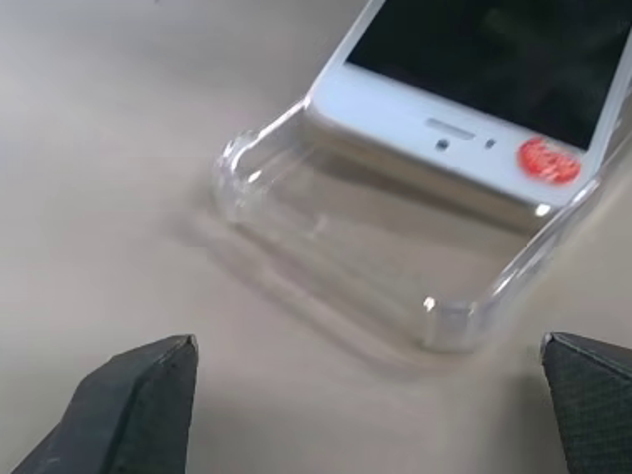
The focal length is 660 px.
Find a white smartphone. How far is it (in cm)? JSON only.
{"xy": [486, 67], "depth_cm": 12.1}
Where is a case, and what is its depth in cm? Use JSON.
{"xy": [416, 264], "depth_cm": 11.7}
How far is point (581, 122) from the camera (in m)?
0.113
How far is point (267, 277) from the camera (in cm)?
11.8
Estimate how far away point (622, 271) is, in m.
0.114
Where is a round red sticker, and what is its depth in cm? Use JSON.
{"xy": [541, 159], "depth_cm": 10.9}
